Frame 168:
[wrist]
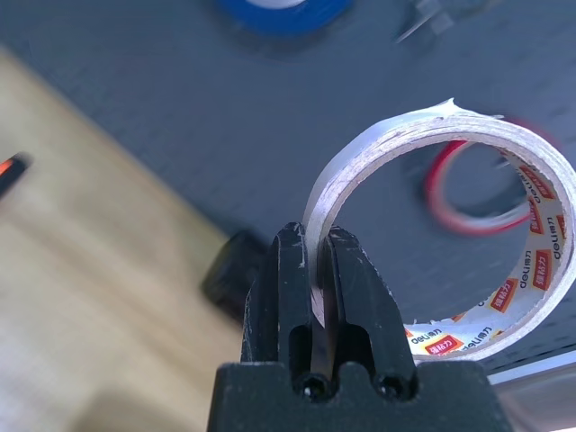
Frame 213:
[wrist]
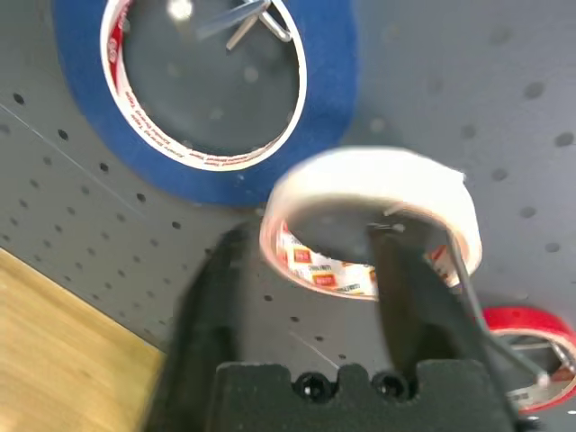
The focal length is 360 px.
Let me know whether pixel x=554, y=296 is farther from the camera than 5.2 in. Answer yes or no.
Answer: yes
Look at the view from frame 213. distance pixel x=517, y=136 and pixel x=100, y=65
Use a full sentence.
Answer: Between pixel x=517, y=136 and pixel x=100, y=65, the distance is 6.6 in.
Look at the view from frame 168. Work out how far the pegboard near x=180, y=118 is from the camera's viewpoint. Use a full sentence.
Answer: From where the picture was taken, the pegboard near x=180, y=118 is about 11.6 in away.
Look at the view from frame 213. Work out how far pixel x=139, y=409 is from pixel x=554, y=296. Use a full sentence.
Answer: The real-world distance between pixel x=139, y=409 and pixel x=554, y=296 is approximately 10.9 in.
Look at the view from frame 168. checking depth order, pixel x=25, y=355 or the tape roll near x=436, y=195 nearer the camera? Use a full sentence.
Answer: In the comparison between pixel x=25, y=355 and the tape roll near x=436, y=195, the closer to the camera is pixel x=25, y=355.
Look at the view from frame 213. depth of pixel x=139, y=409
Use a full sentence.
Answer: Pixel x=139, y=409 appears at a camera distance of 10.3 in.
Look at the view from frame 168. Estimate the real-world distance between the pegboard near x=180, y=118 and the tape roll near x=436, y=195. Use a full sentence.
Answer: A straight line from the pegboard near x=180, y=118 to the tape roll near x=436, y=195 would be 8.5 in long.
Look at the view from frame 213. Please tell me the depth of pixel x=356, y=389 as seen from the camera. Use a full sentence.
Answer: Along the camera's viewing axis, pixel x=356, y=389 is 2.4 in out.
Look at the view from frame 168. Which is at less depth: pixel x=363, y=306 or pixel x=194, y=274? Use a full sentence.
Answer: Measured from the camera, the closer of pixel x=363, y=306 and pixel x=194, y=274 is pixel x=363, y=306.
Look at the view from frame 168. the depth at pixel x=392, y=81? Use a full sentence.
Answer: Judging by eye, pixel x=392, y=81 is 9.9 in from the camera.
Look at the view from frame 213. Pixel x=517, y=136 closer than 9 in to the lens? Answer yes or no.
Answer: yes
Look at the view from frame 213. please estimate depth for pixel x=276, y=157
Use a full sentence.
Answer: Pixel x=276, y=157 appears at a camera distance of 6.0 in.
